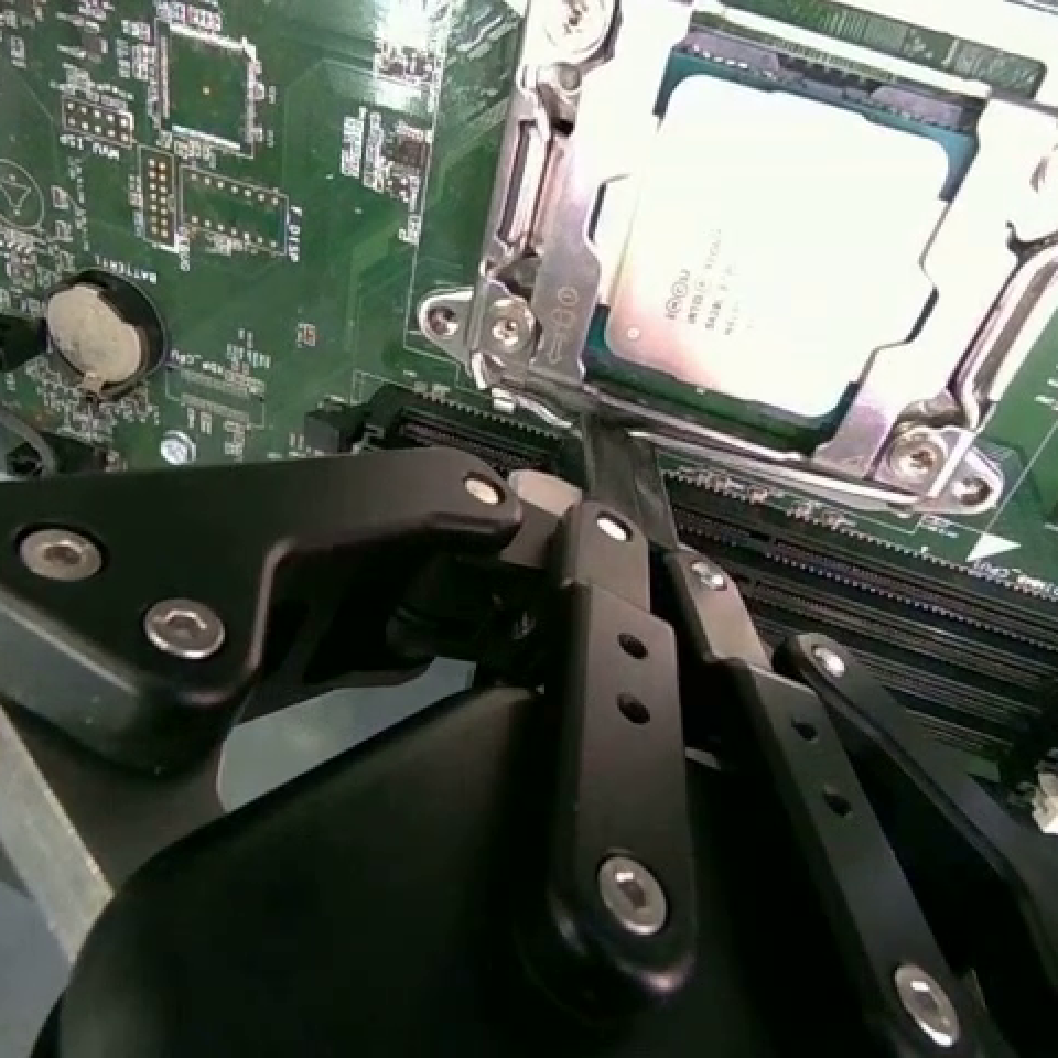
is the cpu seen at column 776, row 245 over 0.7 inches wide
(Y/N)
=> Y
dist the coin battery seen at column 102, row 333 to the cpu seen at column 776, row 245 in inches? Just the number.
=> 4.9
